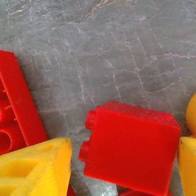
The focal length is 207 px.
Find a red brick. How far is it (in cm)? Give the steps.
Pixel: (130, 147)
Endpoints: (89, 140), (175, 157)
Size in pixels = sqrt((175 - 89)^2 + (157 - 140)^2) = 88 px
Real size ≈ 3.9 cm
Distance = focal length * real size / size in pixels = 207 * 3.9 / 88 = 9.2 cm
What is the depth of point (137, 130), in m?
0.091
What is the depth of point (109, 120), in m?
0.093
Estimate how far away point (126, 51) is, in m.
0.124
